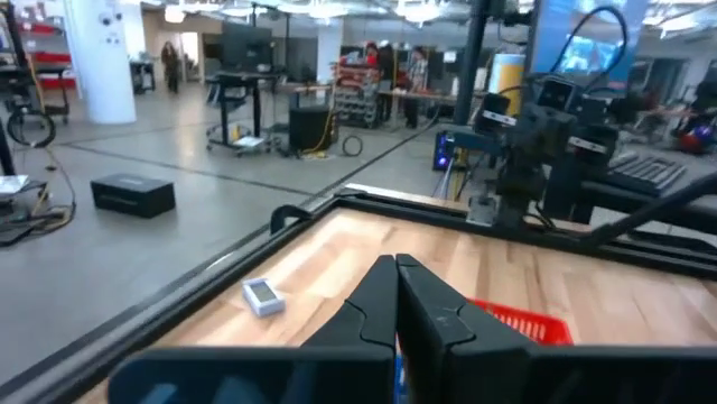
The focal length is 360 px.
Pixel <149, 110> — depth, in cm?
Approx. 573.9 cm.
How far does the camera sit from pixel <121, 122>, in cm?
Approx. 518.8 cm.
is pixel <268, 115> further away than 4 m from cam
Yep.
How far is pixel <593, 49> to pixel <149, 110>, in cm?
Approx. 627.8 cm.
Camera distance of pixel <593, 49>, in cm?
Approx. 108.8 cm.
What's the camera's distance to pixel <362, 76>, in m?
Approx. 5.180 m.
